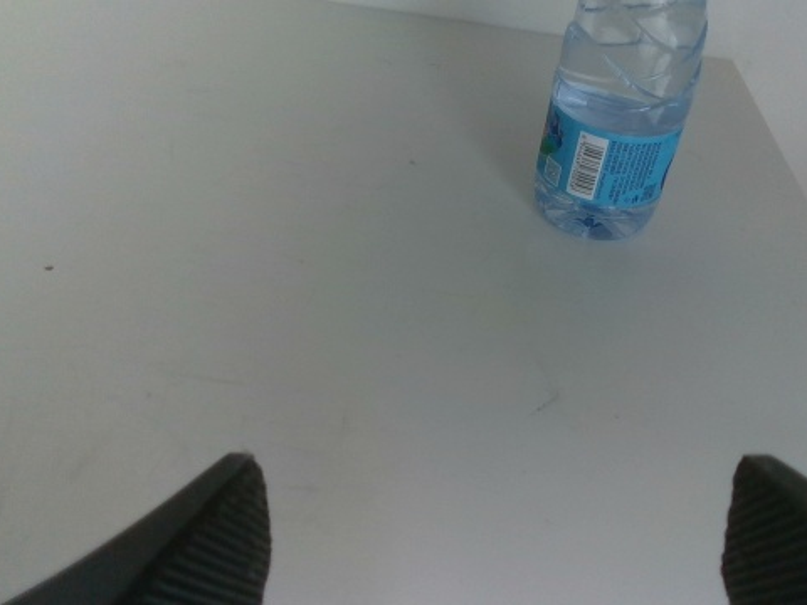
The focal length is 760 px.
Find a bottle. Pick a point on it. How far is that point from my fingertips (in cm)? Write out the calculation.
Where the fingertips would meet: pixel (504, 503), depth ~ 11.9 cm
Bottle: pixel (627, 69), depth ~ 33.6 cm
Forward = object depth - fingertip depth = 33.6 - 11.9 = 21.7 cm
Right of the fingertips ~ 6.7 cm
Down from the fingertips ~ -13.3 cm
Distance = sqrt(forward**2 + right**2 + down**2) = sqrt(21.7**2 + 6.7**2 + (-13.3)**2) = 26.3 cm
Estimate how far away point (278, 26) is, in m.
0.535
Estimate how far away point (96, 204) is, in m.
0.363
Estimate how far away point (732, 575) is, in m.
0.116
